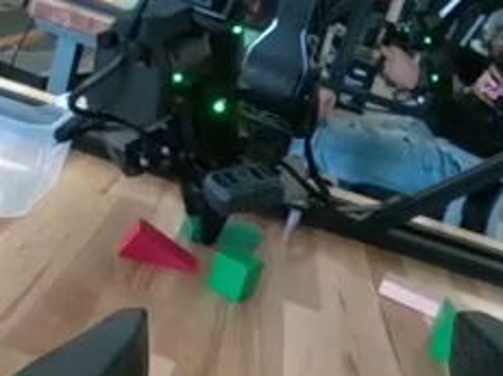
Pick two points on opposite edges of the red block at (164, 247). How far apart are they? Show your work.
Physical size ~ 5.7 cm
Opposite edges: (125, 236), (192, 255)
Size in the image = sqrt((192 - 125)**2 + (255 - 236)**2) = 70 px
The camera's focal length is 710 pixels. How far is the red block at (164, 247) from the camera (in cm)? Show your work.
Distance = focal length * physical size / size in the image = 710 * 5.7 / 70 = 57.8 cm
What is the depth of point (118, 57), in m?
0.497
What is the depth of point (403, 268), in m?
0.739
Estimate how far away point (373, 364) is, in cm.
52.4
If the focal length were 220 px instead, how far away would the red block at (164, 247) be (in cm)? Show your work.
Distance = focal length * physical size / size in the image = 220 * 5.7 / 70 = 17.9 cm
